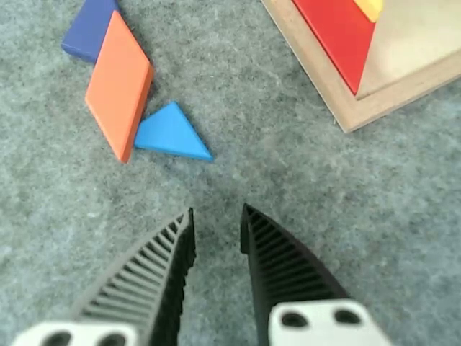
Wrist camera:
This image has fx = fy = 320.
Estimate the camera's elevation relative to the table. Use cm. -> The lens's height over the table is 14.9 centimetres.
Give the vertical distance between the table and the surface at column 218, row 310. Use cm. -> Measured up from the table, the surface at column 218, row 310 is at 0.0 centimetres.
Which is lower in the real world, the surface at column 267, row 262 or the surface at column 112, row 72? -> Of the surface at column 267, row 262 and the surface at column 112, row 72, the surface at column 112, row 72 is lower.
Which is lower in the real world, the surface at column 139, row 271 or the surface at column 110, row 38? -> The one that's lower is the surface at column 110, row 38.
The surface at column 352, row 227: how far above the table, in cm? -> Measured up from the table, the surface at column 352, row 227 is at 0.0 centimetres.
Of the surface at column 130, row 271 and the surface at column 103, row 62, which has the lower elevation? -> Of the surface at column 130, row 271 and the surface at column 103, row 62, the surface at column 103, row 62 is lower.
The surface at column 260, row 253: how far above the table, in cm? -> Relative to the table, the height of the surface at column 260, row 253 is 4.4 centimetres.
